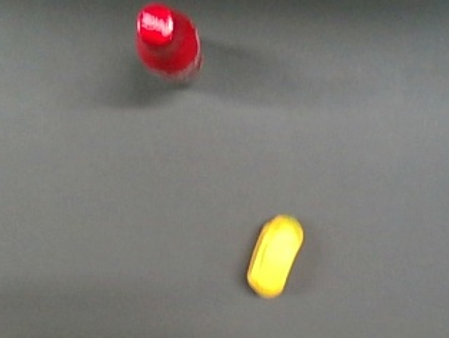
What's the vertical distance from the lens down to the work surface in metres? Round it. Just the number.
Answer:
0.58
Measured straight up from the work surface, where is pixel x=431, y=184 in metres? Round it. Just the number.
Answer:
0.00
